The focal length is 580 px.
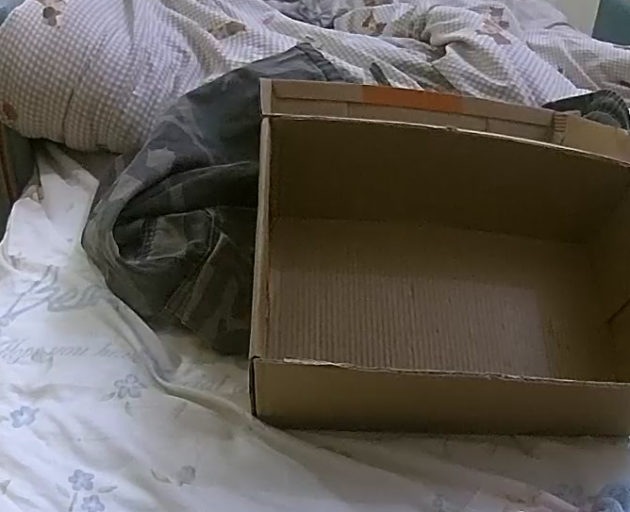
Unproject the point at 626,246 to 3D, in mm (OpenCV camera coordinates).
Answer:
(241, -20, 409)

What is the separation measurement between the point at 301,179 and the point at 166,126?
0.474 ft

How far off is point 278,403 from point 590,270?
0.303m

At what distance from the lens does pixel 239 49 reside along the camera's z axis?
642 millimetres

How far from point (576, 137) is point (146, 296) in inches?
16.27

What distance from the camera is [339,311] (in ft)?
1.353

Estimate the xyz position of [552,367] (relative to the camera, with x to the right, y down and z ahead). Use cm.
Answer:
(17.6, 7.5, 39.9)

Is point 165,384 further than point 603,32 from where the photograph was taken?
No

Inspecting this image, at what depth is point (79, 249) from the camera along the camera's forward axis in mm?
493

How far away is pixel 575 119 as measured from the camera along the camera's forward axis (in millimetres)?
518

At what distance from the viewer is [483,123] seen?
1.848 feet

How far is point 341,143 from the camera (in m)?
0.398

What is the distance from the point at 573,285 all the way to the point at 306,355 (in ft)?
0.766

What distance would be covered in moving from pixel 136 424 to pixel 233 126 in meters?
0.316

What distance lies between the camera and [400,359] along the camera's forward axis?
15.36 inches

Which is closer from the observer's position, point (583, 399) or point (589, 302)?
point (583, 399)

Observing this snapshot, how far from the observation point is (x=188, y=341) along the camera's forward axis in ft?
1.320

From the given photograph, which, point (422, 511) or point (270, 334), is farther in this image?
point (270, 334)

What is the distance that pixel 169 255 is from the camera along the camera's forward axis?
0.404m

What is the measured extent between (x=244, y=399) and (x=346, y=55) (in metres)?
0.541

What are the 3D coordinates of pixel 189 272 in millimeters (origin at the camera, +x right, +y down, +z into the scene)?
(-88, 10, 402)

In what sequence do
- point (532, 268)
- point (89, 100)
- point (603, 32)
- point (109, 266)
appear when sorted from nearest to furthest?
point (109, 266), point (532, 268), point (89, 100), point (603, 32)

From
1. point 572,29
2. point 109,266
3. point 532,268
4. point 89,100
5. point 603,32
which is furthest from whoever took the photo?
point 603,32
